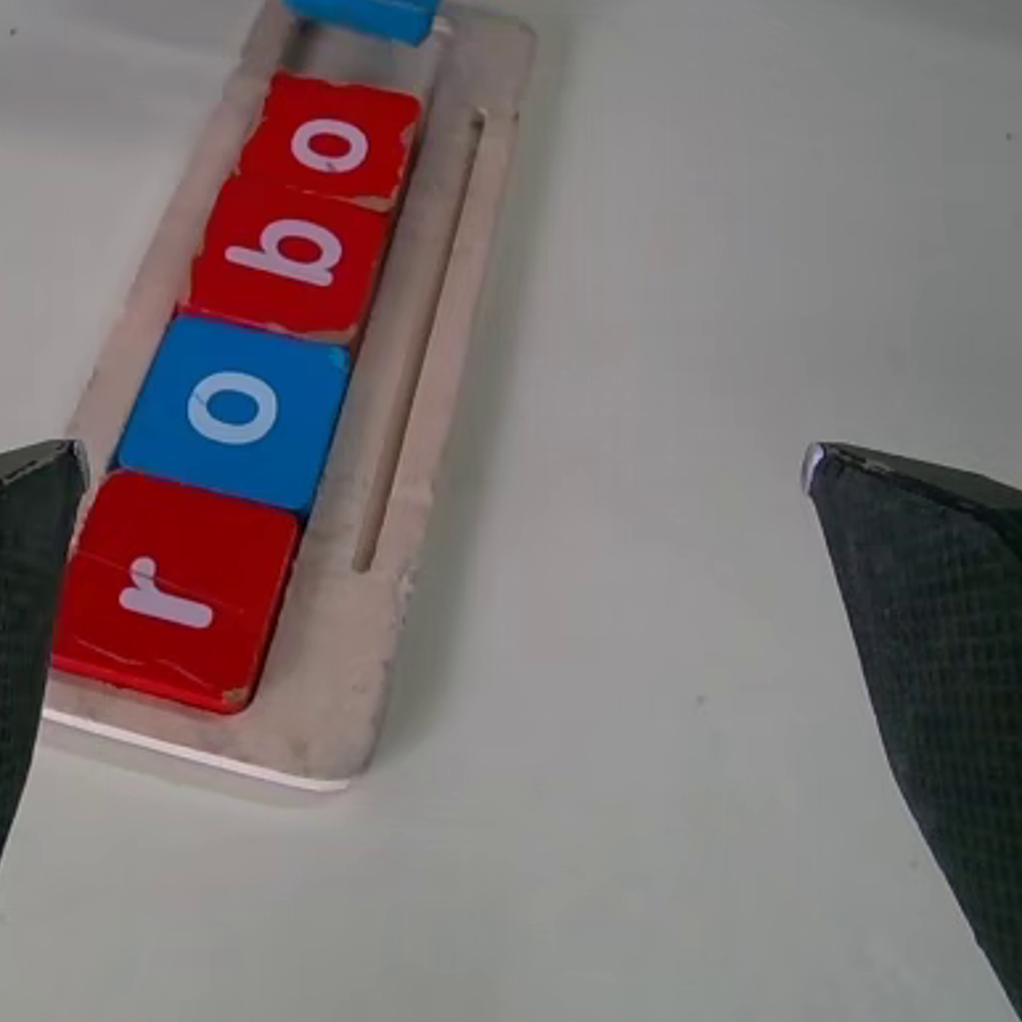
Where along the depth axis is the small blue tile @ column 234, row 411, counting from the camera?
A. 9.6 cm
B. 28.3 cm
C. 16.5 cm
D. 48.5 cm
C.
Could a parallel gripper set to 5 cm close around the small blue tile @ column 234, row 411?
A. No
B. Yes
B.
